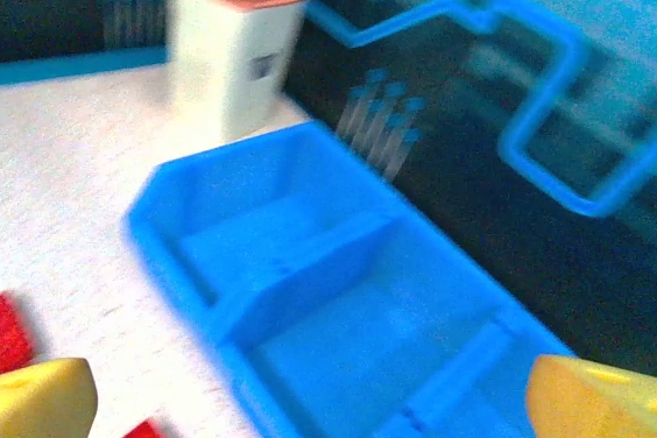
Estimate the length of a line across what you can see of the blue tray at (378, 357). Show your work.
Actual size ≈ 25.9 cm
Opposite edges: (258, 430), (440, 231)
Apparent size = √((440 - 258)² + (430 - 231)²) = 270 px
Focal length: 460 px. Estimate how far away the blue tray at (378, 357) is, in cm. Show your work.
Depth = focal length · actual size / apparent size = 460 · 25.9 / 270 = 44.1 cm
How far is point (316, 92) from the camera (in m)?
0.75
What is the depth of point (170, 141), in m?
0.63
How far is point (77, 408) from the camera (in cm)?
8.8
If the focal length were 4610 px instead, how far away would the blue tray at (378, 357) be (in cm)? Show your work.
Depth = focal length · actual size / apparent size = 4610 · 25.9 / 270 = 442.2 cm
